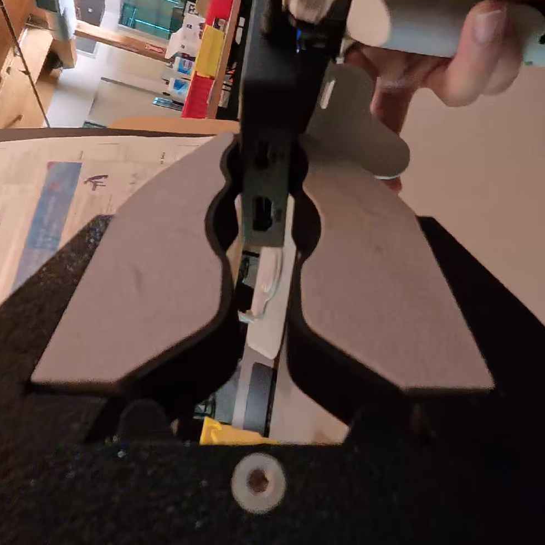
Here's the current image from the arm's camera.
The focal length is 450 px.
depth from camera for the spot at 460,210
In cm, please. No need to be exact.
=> roughly 30 cm
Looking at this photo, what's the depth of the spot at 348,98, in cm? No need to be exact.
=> roughly 18 cm
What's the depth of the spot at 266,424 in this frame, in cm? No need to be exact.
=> roughly 61 cm
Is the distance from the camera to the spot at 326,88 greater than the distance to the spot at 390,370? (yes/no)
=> yes
